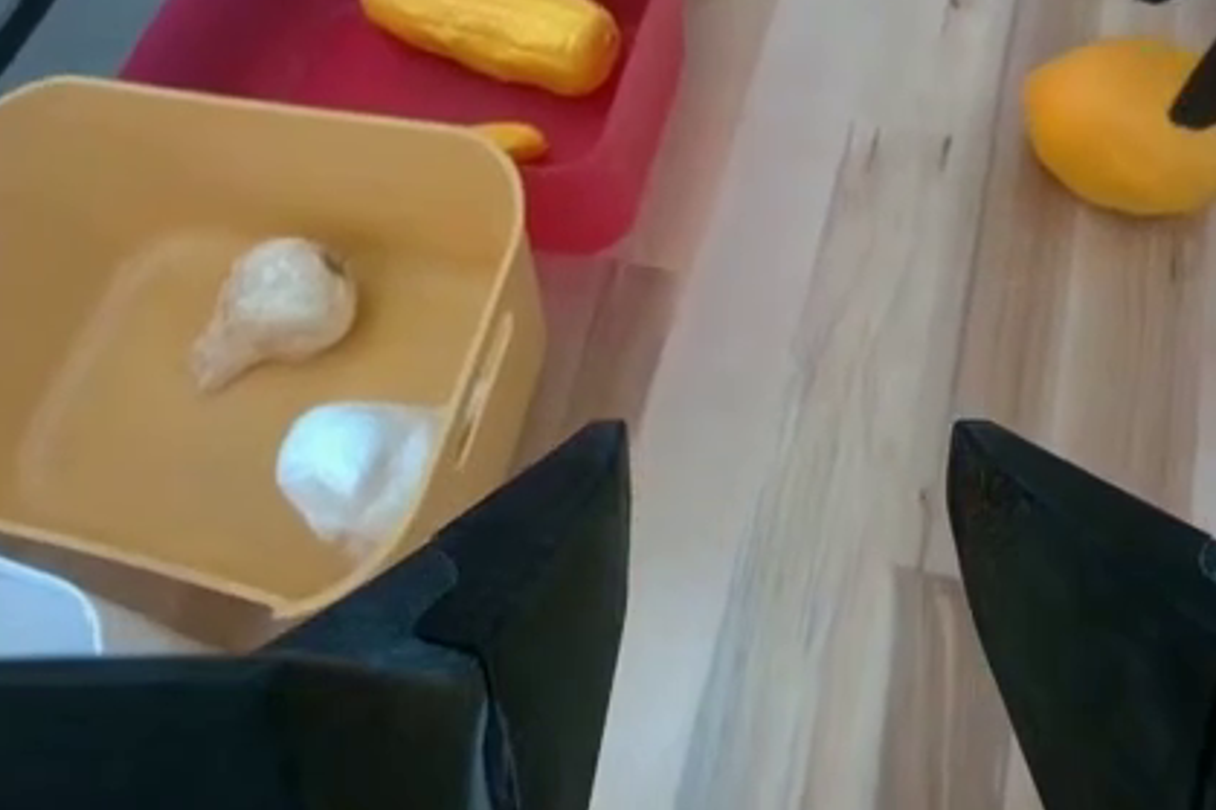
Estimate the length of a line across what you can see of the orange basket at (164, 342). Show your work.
Real span ~ 16.0 cm
Endpoints: (106, 556), (231, 100)
Span in pixels = sqrt((231 - 106)**2 + (556 - 100)**2) = 473 px
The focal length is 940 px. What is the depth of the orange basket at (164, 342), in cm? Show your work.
Distance = focal length * real span / span in pixels = 940 * 16.0 / 473 = 31.8 cm
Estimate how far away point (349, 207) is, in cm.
32.5
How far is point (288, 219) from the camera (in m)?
0.343
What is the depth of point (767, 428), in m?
0.313
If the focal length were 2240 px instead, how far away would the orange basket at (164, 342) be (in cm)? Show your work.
Distance = focal length * real span / span in pixels = 2240 * 16.0 / 473 = 75.8 cm
